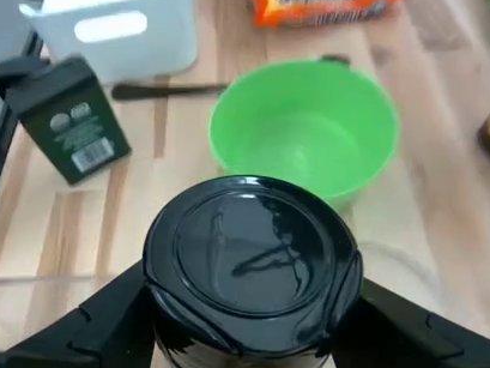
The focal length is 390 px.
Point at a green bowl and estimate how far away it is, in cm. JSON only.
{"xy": [304, 120], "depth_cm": 30.7}
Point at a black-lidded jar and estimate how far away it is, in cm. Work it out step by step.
Pixel: (254, 259)
Endpoints: (155, 300), (355, 300)
Span in the image = 355 - 155 = 200 px
Physical span ≈ 4.0 cm
Depth = focal length × physical span / span in the image = 390 × 4.0 / 200 = 7.8 cm
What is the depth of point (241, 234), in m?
0.088
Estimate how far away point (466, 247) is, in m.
0.244
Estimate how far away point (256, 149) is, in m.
0.301
